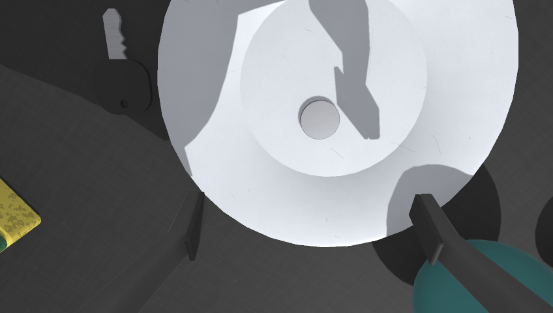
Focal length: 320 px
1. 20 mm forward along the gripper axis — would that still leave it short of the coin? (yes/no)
yes
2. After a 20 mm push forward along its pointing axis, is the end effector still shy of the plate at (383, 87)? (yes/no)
yes
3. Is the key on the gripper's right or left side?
left
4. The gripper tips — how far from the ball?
75 mm
